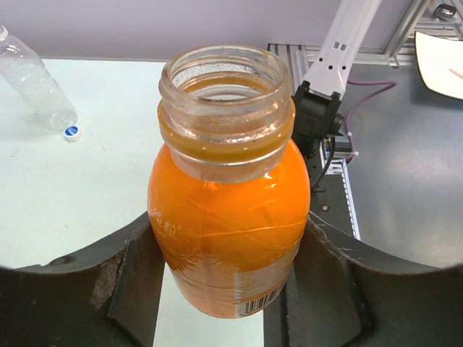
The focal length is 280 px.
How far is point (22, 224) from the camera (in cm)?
46.4
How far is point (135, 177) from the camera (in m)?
0.512
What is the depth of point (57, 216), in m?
0.472
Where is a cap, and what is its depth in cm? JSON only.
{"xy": [73, 133], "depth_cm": 54.3}
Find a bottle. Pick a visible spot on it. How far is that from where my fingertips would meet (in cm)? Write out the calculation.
Where the fingertips would meet: pixel (230, 209), depth: about 14.9 cm
Bottle: pixel (228, 191), depth: about 8.4 cm
Forward = object depth - fingertip depth = 8.4 - 14.9 = -6.5 cm
Right of the fingertips: about 0.0 cm
Down from the fingertips: about -1.3 cm
Straight-line distance = sqrt(forward^2 + right^2 + down^2) = sqrt((-6.5)^2 + 0.0^2 + (-1.3)^2) = 6.6 cm
